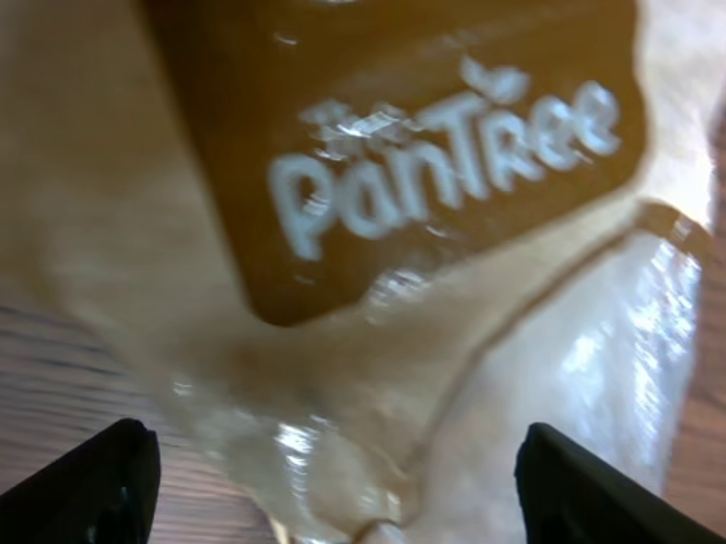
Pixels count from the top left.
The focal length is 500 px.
How far is the spot at pixel <105, 82> from me, looking through this camera? Report lengths in centimetres. Digits only.
8.3

The spot at pixel <185, 503> — depth? Report lengths in centimetres. Digits only.
13.9

Estimate how far from the lens the spot at pixel <581, 486> is. Report lengths in centimetres. Digits only.
7.5

